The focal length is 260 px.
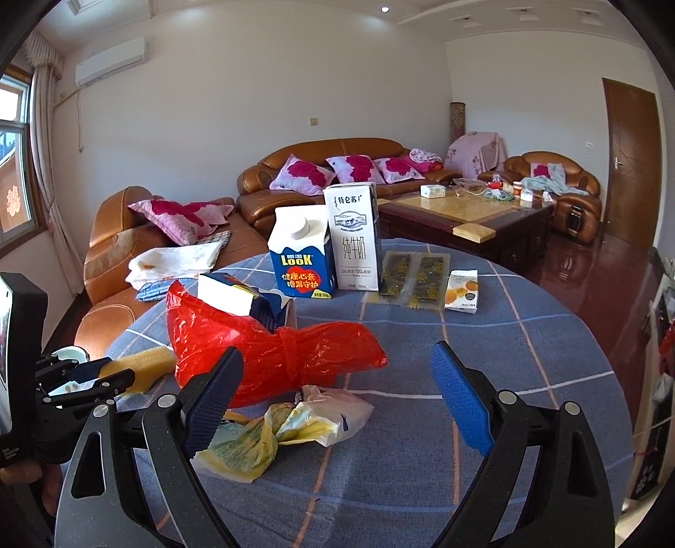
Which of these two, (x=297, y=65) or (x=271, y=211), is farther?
(x=297, y=65)

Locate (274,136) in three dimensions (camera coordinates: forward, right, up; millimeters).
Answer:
(2400, -624, 1470)

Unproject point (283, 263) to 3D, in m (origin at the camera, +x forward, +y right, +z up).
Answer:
(0.316, -0.062, 0.016)

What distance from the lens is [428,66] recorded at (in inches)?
113.55

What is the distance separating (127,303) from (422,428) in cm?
108.2

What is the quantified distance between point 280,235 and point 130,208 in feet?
4.604

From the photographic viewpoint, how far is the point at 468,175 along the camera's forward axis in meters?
2.979

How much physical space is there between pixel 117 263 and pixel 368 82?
3.271m

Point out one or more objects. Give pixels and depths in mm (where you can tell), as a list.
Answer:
- crumpled yellow-and-clear wrapper [287,426]
- red plastic bag [270,358]: 158 mm

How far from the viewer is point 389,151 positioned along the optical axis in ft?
8.879

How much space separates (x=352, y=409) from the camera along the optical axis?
146 millimetres

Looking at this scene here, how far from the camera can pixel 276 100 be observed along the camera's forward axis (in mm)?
2248

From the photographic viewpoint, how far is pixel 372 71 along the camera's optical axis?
8.424ft

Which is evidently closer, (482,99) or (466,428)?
(466,428)

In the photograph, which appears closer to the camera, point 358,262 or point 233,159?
point 358,262

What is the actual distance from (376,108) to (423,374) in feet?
11.378

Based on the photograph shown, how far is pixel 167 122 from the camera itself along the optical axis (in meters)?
1.793

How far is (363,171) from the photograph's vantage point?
2308 millimetres
